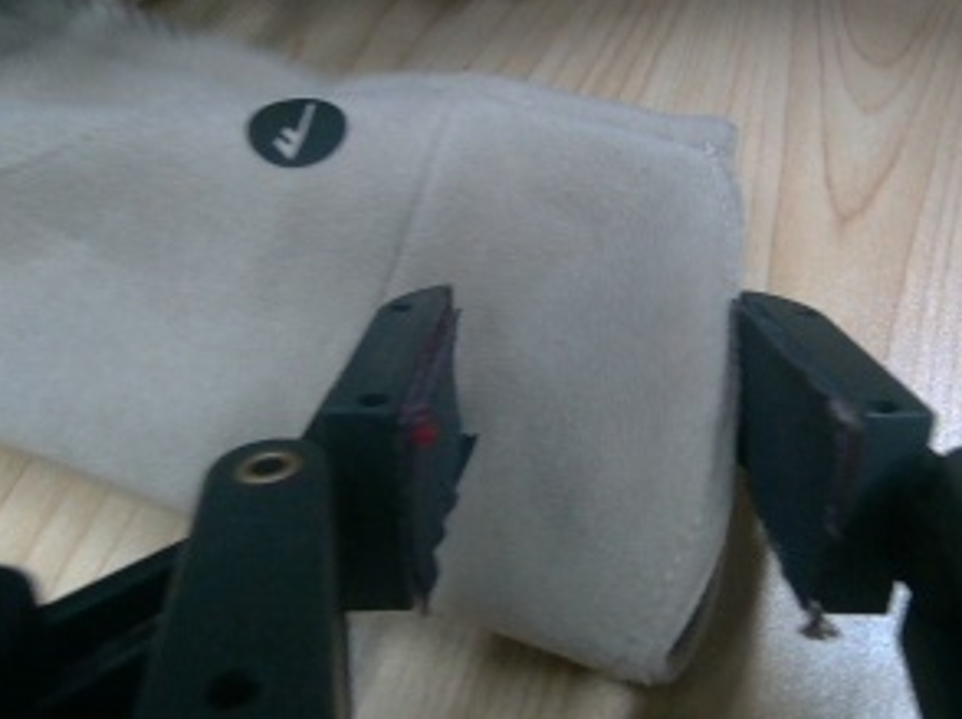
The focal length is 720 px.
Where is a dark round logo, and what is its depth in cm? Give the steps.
Location: (293, 126)
Opposite edges: (251, 132), (343, 132)
Apparent size = 343 - 251 = 92 px
Actual size ≈ 1.7 cm
Distance = focal length * actual size / apparent size = 720 * 1.7 / 92 = 13.3 cm
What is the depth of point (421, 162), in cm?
13.2
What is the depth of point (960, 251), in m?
0.13
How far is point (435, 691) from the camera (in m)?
0.10
